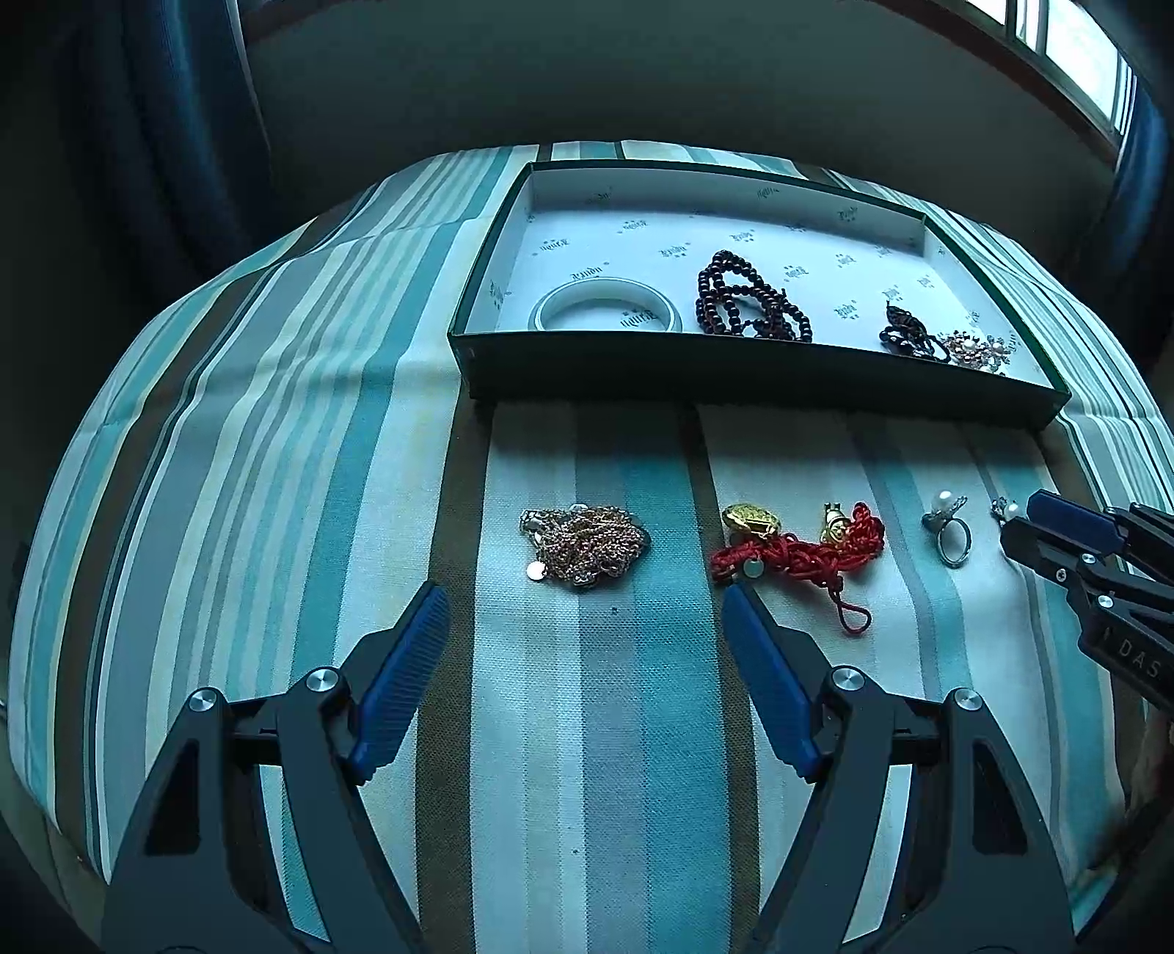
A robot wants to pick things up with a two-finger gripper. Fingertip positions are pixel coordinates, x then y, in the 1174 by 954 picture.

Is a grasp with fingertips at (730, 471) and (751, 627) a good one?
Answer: Yes

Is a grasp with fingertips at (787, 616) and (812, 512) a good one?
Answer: Yes

